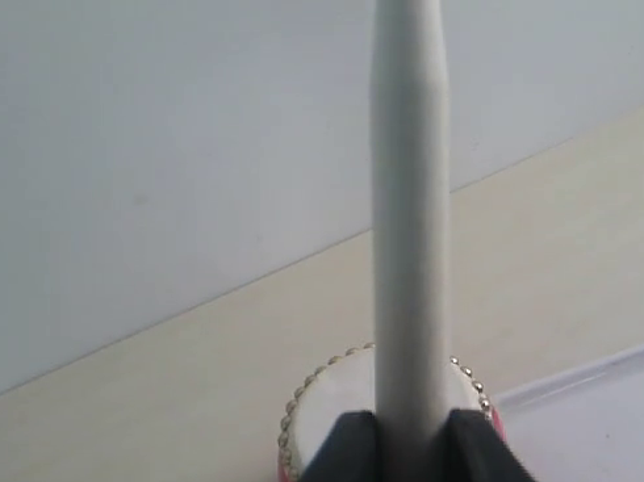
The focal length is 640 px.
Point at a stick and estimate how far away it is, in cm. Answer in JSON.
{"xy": [408, 237], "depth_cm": 10.4}
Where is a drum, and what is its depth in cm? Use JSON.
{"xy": [331, 403], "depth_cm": 37.0}
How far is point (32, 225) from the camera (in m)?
0.498
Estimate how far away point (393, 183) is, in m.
0.103
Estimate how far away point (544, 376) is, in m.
0.502
